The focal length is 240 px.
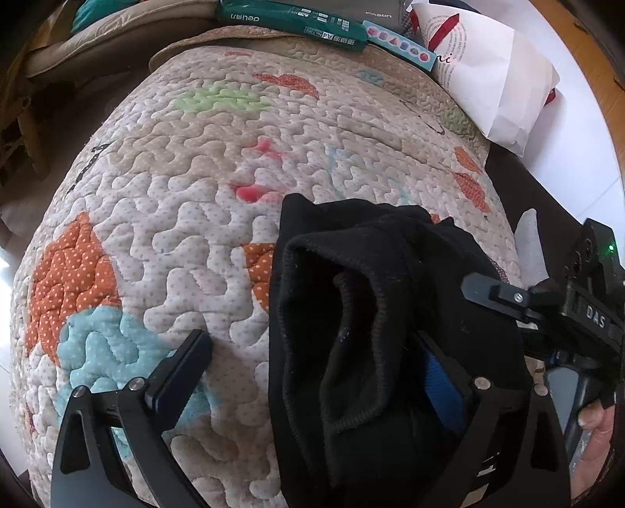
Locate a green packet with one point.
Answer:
(293,19)

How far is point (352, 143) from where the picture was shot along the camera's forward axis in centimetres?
24.4

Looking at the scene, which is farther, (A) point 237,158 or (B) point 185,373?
(A) point 237,158

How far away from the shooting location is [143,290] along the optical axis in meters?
0.10

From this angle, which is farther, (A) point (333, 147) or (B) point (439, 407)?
(A) point (333, 147)

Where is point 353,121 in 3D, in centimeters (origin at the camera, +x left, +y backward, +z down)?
(-5.2, -25.7, -17.4)

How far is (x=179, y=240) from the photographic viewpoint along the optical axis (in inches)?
4.75

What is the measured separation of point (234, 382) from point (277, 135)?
0.648ft

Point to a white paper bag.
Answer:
(488, 78)

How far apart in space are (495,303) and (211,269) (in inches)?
6.36

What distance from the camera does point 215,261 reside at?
12.6cm

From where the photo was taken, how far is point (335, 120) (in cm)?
25.0

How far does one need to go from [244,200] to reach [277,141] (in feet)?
0.26

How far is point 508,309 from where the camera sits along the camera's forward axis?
0.10m

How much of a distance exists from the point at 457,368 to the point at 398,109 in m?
0.43

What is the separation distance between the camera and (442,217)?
25.3 cm

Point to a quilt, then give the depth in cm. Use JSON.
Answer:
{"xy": [195, 176], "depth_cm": 14.1}

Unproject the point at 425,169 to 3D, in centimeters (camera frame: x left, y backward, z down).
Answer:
(-15.9, -28.8, -12.9)

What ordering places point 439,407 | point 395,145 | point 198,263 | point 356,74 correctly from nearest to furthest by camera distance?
point 439,407
point 198,263
point 395,145
point 356,74

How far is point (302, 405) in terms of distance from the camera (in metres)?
0.09
